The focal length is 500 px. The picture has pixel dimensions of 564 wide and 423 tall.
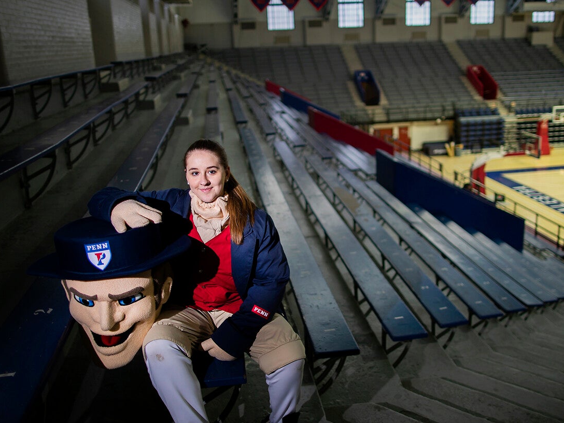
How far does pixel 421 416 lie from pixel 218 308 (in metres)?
1.41

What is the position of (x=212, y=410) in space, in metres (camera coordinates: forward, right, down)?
(2.73, -0.37, 1.07)

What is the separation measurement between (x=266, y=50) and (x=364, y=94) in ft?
24.2

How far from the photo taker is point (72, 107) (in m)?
7.58

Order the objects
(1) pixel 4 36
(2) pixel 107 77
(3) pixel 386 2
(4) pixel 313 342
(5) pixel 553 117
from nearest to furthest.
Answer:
(4) pixel 313 342 < (1) pixel 4 36 < (2) pixel 107 77 < (5) pixel 553 117 < (3) pixel 386 2

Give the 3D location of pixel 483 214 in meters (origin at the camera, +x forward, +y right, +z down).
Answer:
(8.88, 3.71, 0.06)

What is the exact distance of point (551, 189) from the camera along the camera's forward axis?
16.3m

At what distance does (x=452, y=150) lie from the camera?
77.0 feet

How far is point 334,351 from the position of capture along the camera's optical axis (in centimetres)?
282

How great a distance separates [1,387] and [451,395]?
8.62 ft

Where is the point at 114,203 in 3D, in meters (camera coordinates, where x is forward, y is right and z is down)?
(2.12, -0.69, -0.03)

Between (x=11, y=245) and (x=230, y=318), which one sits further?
(x=11, y=245)

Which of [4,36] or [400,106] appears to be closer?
[4,36]

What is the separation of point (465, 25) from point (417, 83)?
22.5 ft

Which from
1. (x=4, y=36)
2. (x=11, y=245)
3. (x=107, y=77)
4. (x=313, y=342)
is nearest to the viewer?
(x=313, y=342)

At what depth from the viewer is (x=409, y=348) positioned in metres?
3.98

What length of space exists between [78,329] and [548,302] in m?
5.08

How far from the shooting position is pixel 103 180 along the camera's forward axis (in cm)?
526

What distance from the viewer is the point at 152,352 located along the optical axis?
2.15 meters

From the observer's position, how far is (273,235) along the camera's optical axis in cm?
243

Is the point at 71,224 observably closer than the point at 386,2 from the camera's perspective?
Yes

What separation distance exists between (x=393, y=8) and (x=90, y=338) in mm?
31040

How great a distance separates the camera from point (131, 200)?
214cm
